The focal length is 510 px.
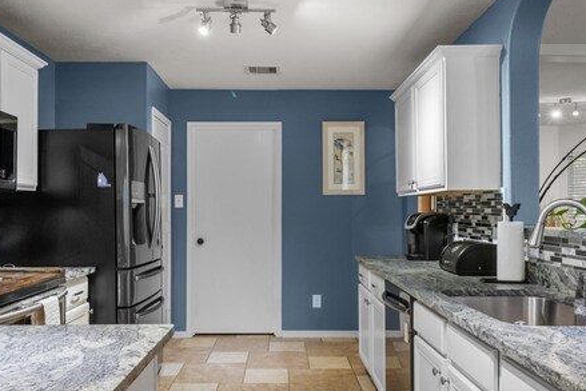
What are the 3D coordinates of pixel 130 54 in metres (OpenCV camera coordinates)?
(-1.21, -1.04, 3.81)

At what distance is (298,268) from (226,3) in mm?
2668

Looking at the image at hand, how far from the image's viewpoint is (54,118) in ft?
13.0

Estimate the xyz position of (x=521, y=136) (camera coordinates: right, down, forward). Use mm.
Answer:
(1208, -307, 2726)

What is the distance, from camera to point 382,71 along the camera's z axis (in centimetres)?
432

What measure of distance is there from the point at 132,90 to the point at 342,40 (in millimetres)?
1665

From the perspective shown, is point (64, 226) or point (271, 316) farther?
point (271, 316)

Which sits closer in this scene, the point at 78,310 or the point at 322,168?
the point at 78,310

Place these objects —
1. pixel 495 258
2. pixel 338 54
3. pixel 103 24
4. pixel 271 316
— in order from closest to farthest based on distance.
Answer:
pixel 495 258 → pixel 103 24 → pixel 338 54 → pixel 271 316

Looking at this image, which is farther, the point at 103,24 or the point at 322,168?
the point at 322,168

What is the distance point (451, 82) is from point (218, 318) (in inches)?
123

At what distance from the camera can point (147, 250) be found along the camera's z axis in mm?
3327

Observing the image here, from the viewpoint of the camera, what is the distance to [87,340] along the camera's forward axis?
4.06 feet

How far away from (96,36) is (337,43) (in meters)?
1.63

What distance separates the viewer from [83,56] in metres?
3.88

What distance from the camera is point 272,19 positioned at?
3154 millimetres

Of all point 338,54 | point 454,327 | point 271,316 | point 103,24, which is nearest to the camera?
point 454,327

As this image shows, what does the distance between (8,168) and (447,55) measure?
7.95ft

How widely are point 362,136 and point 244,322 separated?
2.12 m

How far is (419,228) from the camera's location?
3.60 m

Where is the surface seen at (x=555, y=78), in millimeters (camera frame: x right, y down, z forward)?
(2495, -1107, 4927)

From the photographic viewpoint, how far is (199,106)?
193 inches

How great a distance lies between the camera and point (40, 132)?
3097mm
